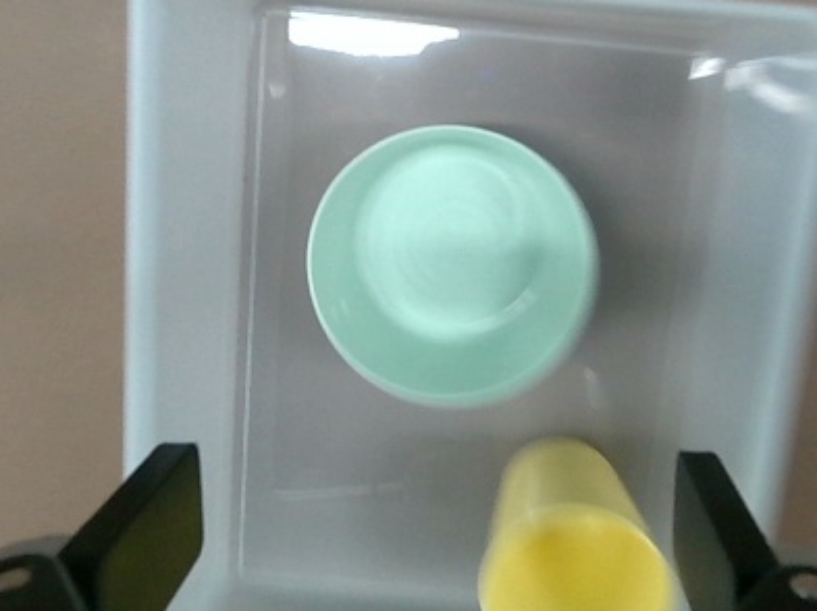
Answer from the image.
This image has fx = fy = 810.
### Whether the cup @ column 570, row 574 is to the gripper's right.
Yep.

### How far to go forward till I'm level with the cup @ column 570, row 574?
178 millimetres.

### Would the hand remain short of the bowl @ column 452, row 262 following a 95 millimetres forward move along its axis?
Yep.

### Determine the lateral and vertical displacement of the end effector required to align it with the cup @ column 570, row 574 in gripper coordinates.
Right by 45 millimetres; down by 122 millimetres.

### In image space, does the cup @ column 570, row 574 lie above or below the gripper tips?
Below.

